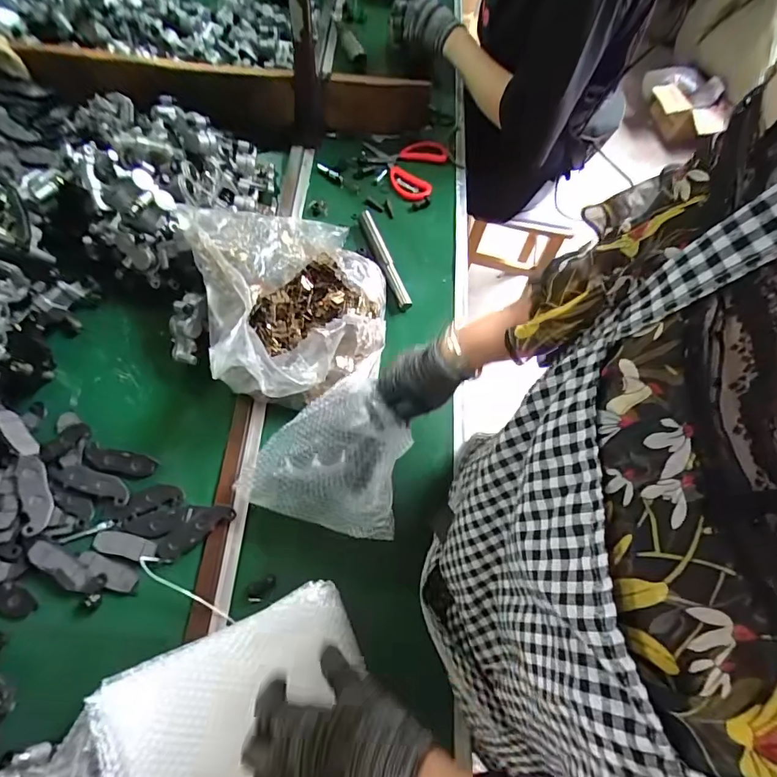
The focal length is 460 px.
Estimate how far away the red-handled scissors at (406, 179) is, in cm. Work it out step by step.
Edges: (365, 158), (450, 158)
True size across the line of sight ≈ 14.6 cm
Apparent size = 450 - 365 = 85 px
Distance from the camera = focal length × true size / apparent size = 460 × 14.6 / 85 = 79.0 cm
